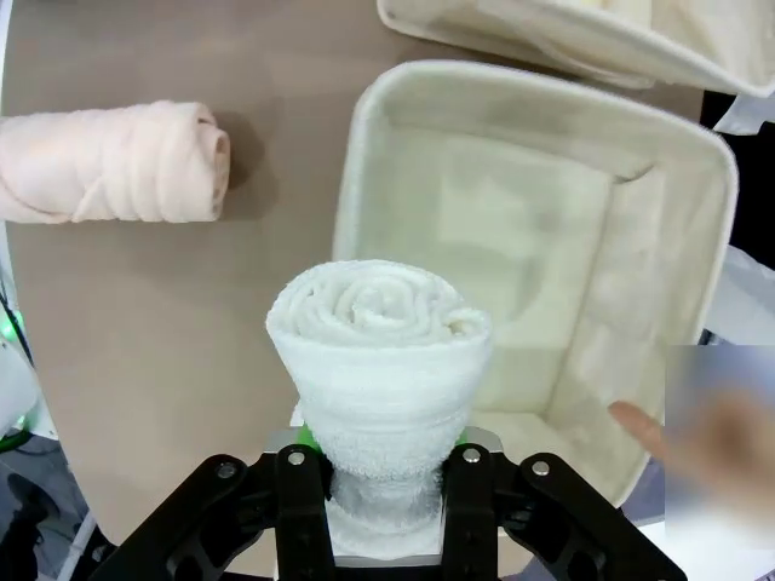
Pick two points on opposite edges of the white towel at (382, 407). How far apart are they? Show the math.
True span: about 4.6 cm
Edges: (310, 429), (479, 378)
Apparent span = sqrt((479 - 310)^2 + (429 - 378)^2) = 177 px
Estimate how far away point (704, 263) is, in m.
0.226
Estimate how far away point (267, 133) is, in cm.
27.9
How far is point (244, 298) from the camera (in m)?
0.325
